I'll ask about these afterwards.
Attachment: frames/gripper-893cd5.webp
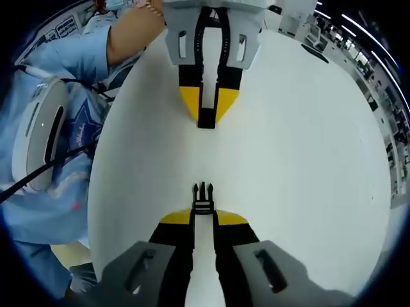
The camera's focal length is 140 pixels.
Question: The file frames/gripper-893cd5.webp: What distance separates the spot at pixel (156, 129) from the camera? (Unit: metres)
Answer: Roughly 0.157 metres.

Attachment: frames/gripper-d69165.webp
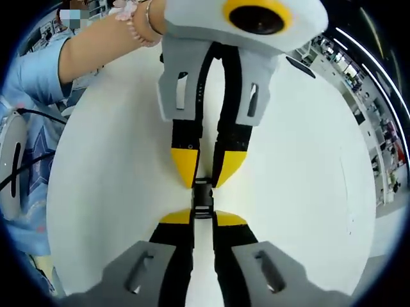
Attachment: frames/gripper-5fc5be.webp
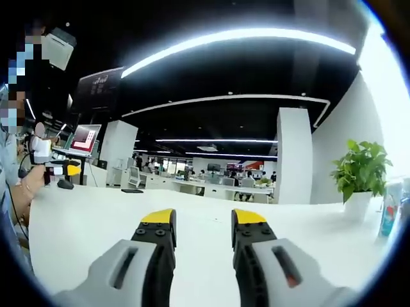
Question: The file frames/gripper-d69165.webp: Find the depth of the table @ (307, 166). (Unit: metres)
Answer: 0.165 metres from the camera.

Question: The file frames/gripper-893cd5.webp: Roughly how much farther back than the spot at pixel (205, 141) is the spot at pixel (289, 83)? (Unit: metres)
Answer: About 0.048 metres further away.

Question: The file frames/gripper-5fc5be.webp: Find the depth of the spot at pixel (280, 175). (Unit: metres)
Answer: Around 2.278 metres.

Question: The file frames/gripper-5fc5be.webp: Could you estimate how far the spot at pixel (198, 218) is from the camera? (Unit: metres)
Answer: Maybe 0.493 metres.

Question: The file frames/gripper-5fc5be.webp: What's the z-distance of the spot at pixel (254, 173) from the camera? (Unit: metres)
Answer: Looks like 4.128 metres.

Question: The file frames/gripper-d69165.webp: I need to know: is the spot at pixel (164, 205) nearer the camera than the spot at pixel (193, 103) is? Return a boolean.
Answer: False

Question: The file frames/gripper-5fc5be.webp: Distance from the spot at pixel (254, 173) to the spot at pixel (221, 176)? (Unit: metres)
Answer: approx 1.112 metres

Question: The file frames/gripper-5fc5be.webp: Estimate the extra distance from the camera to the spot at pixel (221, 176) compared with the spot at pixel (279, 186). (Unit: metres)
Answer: 1.804 metres.

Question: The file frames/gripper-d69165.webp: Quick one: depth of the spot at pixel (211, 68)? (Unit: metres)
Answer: Somewhere near 0.221 metres.

